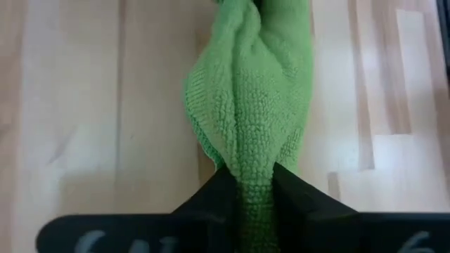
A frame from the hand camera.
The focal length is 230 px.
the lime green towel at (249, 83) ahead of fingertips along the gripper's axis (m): 0.007
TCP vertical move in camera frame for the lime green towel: up
